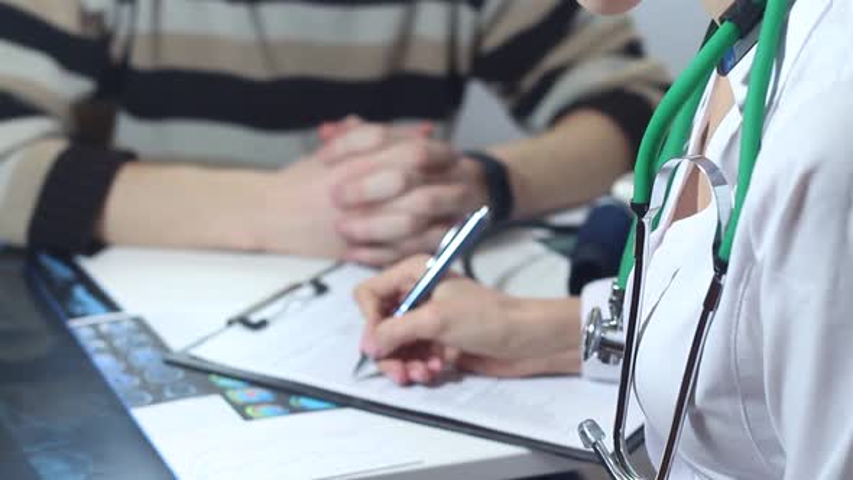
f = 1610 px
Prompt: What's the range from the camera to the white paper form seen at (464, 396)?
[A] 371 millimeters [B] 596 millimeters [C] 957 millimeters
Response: C

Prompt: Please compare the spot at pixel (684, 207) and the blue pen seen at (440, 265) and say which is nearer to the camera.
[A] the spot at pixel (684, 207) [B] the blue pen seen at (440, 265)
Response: A

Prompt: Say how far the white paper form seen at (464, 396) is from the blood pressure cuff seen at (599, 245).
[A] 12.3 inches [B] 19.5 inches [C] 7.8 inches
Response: C

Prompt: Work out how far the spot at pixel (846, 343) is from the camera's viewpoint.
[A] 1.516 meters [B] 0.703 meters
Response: B

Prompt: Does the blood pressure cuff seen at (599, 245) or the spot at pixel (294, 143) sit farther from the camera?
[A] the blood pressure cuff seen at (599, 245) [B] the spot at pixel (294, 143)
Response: B

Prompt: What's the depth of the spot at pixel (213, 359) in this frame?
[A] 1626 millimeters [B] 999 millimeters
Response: B

